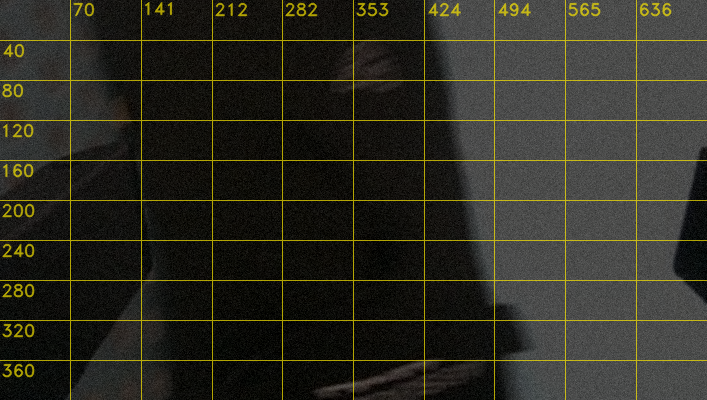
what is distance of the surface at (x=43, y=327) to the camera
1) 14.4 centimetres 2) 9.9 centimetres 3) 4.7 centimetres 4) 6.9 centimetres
4) 6.9 centimetres
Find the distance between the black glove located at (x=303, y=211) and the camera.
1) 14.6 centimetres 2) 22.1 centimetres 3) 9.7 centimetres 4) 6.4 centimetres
1) 14.6 centimetres
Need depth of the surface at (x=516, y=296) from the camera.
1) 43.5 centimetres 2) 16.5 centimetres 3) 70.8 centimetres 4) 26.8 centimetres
2) 16.5 centimetres
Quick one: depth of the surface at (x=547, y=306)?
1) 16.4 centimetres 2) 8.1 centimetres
1) 16.4 centimetres
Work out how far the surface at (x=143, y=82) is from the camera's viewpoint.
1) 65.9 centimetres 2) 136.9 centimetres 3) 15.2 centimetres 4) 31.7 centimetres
3) 15.2 centimetres
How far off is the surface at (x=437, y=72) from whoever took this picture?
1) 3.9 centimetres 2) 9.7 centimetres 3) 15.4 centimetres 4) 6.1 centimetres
3) 15.4 centimetres
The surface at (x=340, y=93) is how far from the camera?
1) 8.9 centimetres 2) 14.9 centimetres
2) 14.9 centimetres
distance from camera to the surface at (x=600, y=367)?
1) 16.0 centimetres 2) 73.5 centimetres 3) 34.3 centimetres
1) 16.0 centimetres
